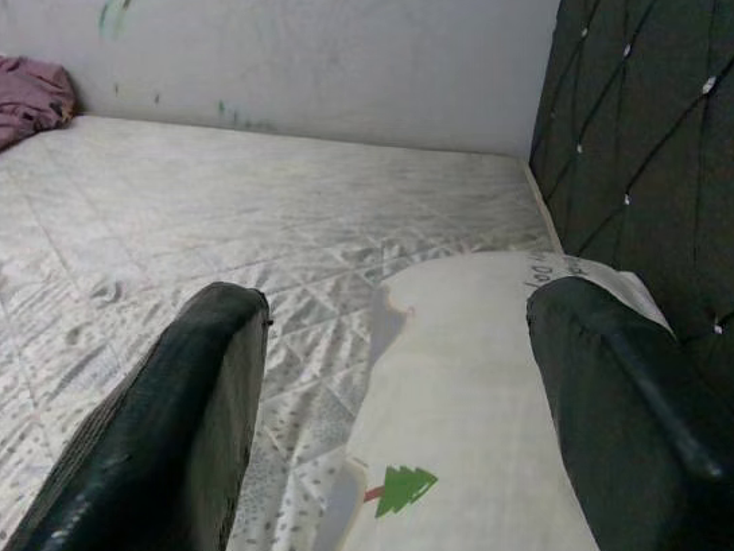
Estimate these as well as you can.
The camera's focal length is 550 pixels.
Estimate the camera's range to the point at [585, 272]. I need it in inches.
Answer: 24
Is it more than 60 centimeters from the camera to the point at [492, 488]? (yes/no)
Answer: No.
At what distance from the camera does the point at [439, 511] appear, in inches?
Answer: 14
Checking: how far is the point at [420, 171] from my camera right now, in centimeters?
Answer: 128
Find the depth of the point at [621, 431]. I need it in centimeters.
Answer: 7
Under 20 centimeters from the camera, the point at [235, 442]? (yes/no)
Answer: Yes.
